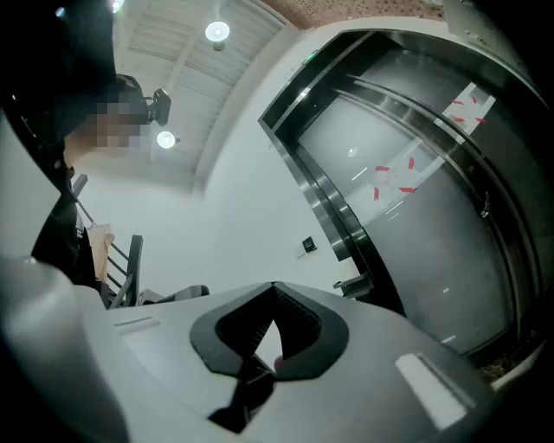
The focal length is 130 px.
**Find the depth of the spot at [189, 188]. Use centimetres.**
404 cm.

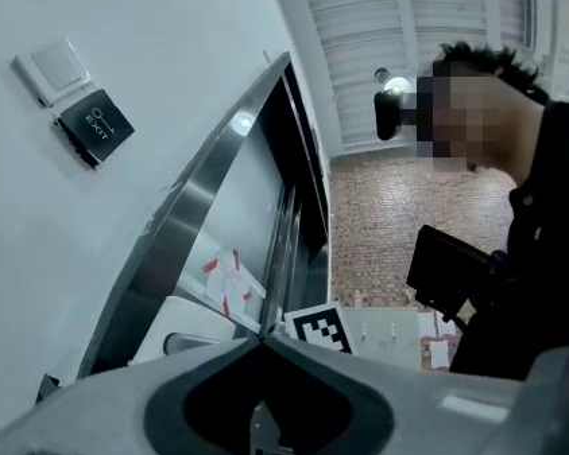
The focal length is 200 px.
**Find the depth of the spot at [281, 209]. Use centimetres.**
158 cm.

